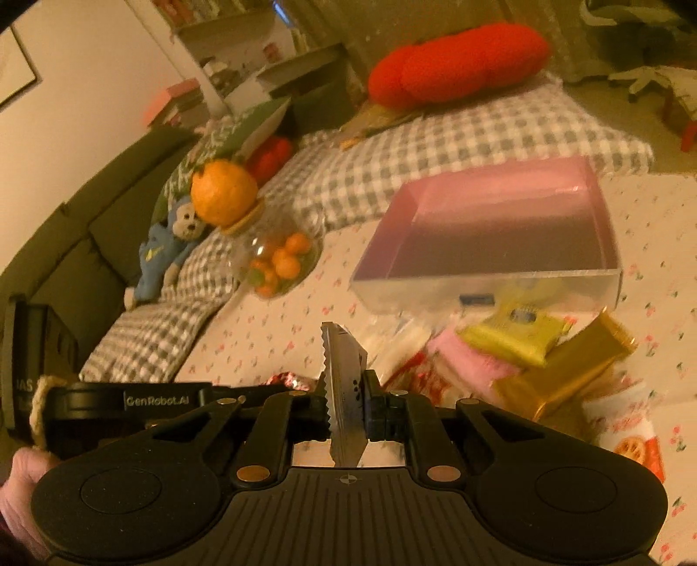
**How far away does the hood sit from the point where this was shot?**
No hood in view, so I can't say.

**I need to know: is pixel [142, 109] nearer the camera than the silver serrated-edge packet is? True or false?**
false

